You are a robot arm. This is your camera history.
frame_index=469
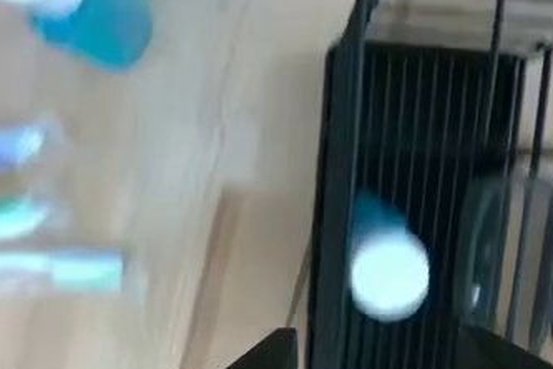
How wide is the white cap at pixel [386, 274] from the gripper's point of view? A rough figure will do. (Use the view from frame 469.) 0.02 metres
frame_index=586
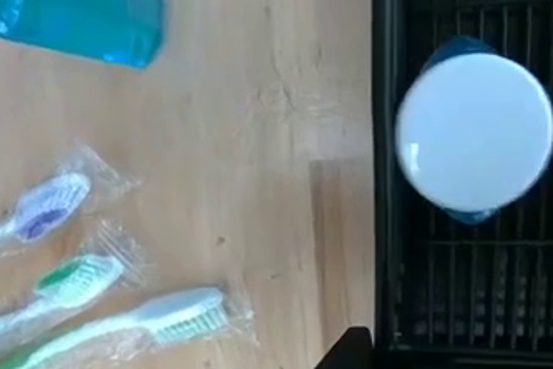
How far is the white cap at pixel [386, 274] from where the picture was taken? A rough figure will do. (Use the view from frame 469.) 0.15 metres
